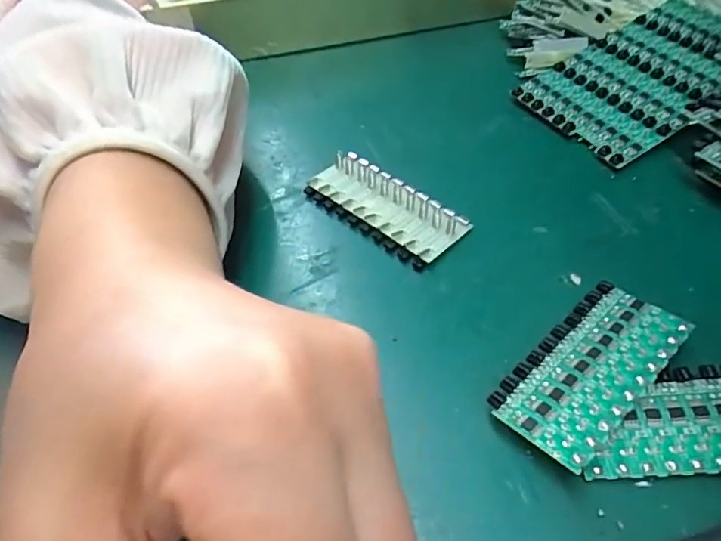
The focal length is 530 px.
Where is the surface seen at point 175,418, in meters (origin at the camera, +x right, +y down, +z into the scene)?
(-0.028, 0.023, 0.082)

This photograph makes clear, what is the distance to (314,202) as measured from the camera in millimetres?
269

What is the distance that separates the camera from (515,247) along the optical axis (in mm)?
245

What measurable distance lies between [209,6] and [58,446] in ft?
1.038

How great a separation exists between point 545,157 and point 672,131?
0.065 meters

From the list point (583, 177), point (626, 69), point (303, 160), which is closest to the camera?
point (583, 177)

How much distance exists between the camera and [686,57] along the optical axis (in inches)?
11.93

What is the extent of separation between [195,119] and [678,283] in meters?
0.207

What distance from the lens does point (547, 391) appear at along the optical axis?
18.6cm

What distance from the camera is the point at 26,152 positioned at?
0.558 ft

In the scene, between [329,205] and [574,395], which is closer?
[574,395]

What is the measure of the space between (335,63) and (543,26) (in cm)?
13.6

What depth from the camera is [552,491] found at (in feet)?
0.572

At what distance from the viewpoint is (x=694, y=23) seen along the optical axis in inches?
12.58

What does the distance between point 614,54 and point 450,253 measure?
0.587 ft

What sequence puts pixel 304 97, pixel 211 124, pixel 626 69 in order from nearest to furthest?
pixel 211 124 < pixel 626 69 < pixel 304 97

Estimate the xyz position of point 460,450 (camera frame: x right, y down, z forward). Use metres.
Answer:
(0.034, 0.062, 0.183)

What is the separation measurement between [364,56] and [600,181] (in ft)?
0.617

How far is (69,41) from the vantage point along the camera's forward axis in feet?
0.623

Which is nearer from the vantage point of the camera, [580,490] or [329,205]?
[580,490]

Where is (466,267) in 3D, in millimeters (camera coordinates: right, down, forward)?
(47, -2, 238)

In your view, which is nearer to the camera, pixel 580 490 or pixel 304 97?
pixel 580 490

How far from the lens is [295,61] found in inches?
14.43
